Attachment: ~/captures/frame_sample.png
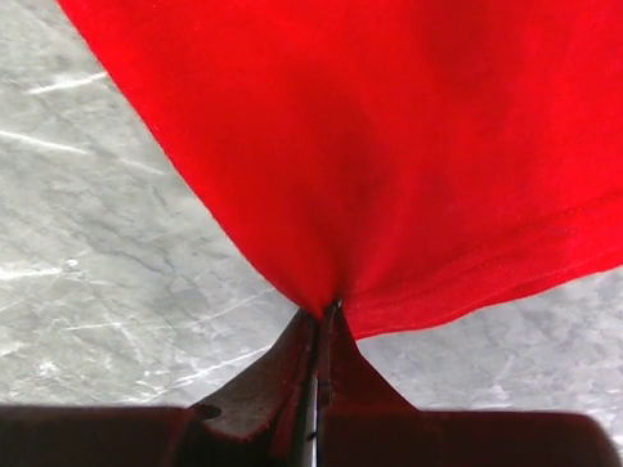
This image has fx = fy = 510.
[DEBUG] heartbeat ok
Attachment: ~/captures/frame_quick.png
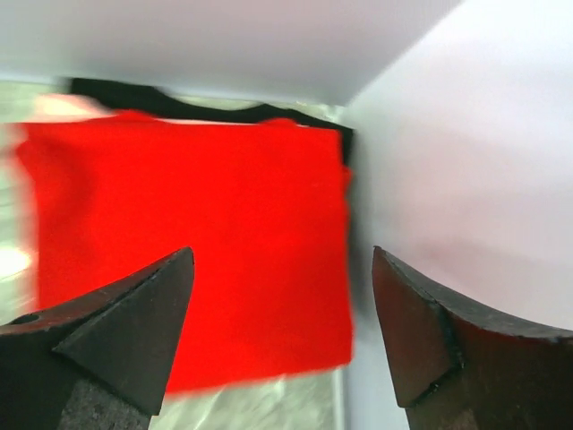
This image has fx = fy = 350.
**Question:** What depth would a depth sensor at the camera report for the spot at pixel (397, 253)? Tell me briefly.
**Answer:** 12.3 inches.

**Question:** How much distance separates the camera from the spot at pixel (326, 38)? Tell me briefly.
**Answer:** 11.0 inches or so.

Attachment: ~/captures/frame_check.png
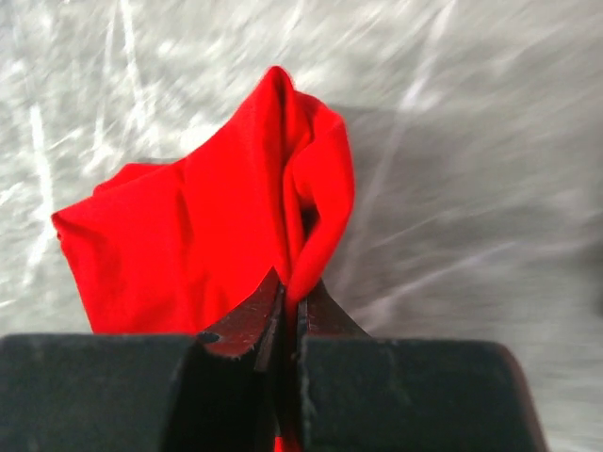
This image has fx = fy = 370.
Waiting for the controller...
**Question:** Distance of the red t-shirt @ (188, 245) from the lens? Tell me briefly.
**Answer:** I'd estimate 9.3 inches.

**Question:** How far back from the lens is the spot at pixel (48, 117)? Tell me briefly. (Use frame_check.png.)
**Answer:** Close to 10.7 inches.

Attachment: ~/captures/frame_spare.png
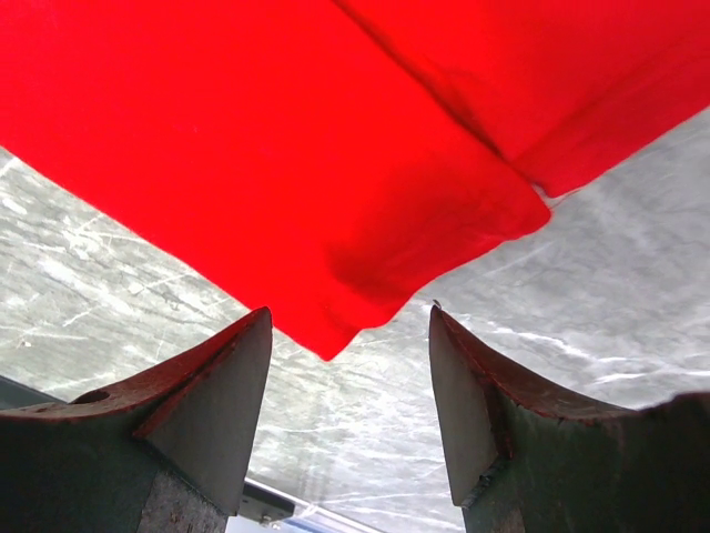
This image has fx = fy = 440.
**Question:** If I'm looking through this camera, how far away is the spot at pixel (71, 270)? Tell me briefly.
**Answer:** Maybe 8.6 inches.

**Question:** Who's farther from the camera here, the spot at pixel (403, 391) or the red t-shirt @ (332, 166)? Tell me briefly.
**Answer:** The spot at pixel (403, 391), it's more distant.

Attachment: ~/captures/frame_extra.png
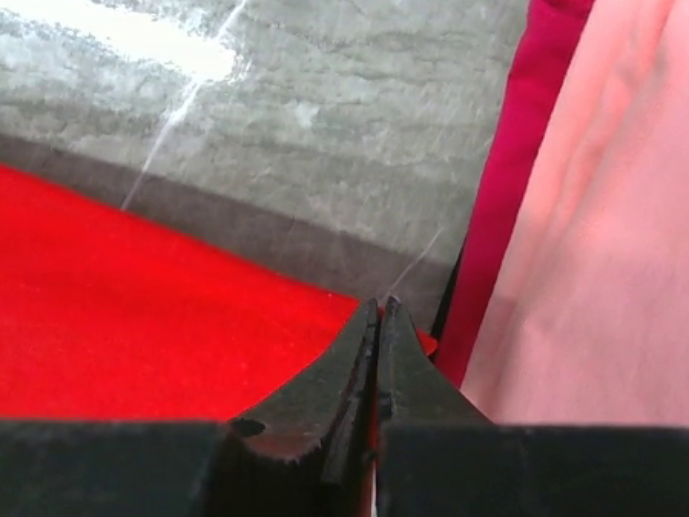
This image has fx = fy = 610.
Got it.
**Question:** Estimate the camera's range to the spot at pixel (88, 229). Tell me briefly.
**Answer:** It's roughly 8.1 inches from the lens.

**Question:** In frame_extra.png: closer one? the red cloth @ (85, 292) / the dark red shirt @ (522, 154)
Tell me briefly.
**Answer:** That's the dark red shirt.

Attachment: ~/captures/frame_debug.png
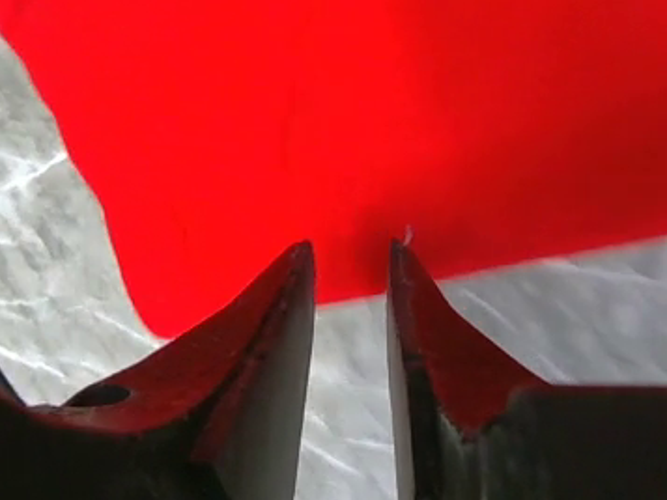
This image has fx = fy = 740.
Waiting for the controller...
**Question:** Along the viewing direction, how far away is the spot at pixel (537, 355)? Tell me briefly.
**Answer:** Depth: 7.2 inches.

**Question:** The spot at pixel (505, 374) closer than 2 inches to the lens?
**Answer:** Nope

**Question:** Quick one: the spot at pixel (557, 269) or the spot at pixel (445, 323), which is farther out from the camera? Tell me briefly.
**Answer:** I'd go with the spot at pixel (557, 269).

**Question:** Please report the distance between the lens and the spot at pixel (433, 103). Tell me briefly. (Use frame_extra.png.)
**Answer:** The spot at pixel (433, 103) sits about 7.8 inches away.

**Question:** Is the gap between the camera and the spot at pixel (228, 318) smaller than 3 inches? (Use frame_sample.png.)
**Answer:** Nope

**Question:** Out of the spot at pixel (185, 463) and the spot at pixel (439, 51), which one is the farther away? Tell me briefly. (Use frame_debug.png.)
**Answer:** The spot at pixel (439, 51) sits farther back.

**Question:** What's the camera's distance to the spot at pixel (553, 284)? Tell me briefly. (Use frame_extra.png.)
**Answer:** 5.8 inches, roughly.

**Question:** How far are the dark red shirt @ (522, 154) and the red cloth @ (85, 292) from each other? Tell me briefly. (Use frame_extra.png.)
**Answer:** That's roughly 5.9 inches.

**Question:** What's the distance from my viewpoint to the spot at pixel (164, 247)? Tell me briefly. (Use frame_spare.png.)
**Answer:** Close to 7.5 inches.

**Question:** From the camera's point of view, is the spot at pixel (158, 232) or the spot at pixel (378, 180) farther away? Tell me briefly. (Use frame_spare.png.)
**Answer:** The spot at pixel (158, 232) sits farther back.

